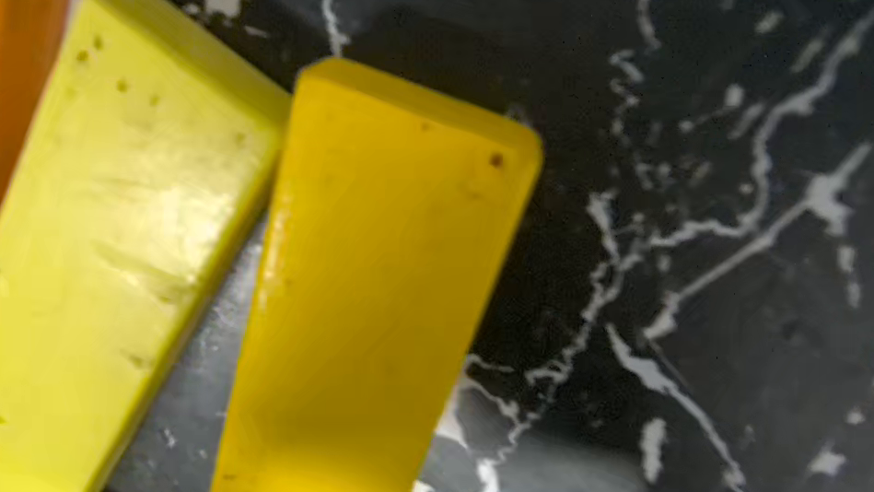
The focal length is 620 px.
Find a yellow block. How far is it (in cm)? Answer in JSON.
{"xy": [410, 170], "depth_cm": 7.4}
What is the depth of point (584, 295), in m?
0.09
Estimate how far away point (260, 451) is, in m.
0.09
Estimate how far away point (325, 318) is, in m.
0.08
